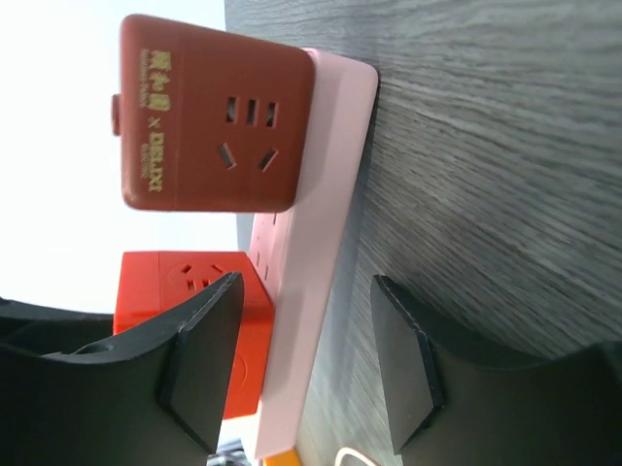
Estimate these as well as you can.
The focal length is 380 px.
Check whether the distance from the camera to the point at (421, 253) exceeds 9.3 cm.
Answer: Yes.
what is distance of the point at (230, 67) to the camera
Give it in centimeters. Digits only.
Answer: 11.7
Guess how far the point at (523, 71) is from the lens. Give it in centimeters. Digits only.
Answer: 8.2
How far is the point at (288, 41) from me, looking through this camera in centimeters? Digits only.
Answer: 22.7
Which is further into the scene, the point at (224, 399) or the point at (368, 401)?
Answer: point at (368, 401)
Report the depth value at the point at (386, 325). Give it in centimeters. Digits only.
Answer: 11.4
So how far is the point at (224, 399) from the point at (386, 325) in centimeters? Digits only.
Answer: 5.5
